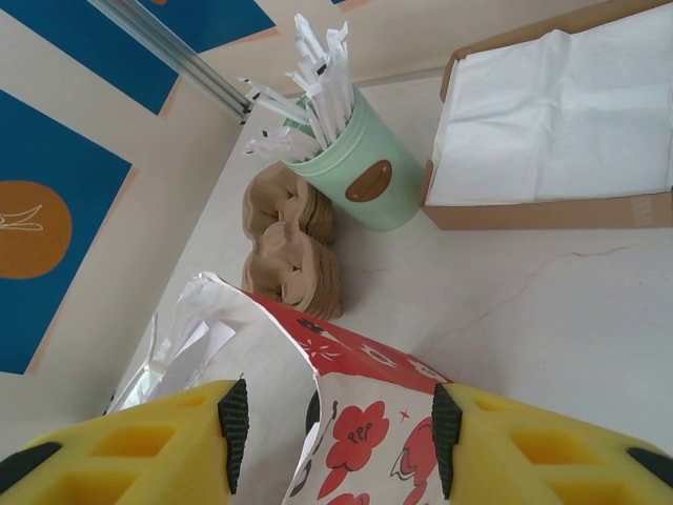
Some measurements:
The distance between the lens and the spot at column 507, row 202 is 375 millimeters.
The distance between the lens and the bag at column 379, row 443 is 199 millimeters.
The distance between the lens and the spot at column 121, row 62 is 742 millimeters.
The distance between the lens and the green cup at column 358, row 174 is 421 millimeters.
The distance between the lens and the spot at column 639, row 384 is 306 millimeters.
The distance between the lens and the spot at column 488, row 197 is 390 millimeters.
